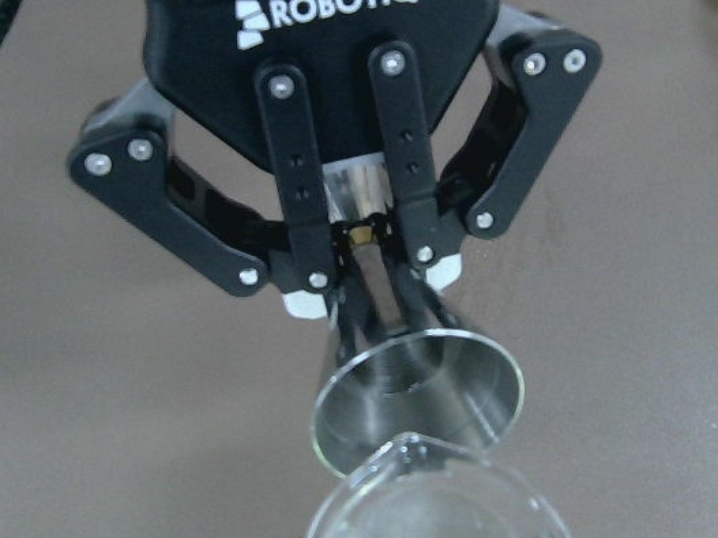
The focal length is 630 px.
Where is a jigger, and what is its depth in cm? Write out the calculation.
Position in the image: (410, 365)
Edge pixels: (317, 455), (452, 307)
Apparent size = sqrt((452 - 317)^2 + (455 - 307)^2) = 200 px
True size: about 5.5 cm
Depth = focal length * true size / apparent size = 630 * 5.5 / 200 = 17.3 cm
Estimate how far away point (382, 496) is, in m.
0.137
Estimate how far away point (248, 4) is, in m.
0.126
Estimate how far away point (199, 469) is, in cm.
30.9
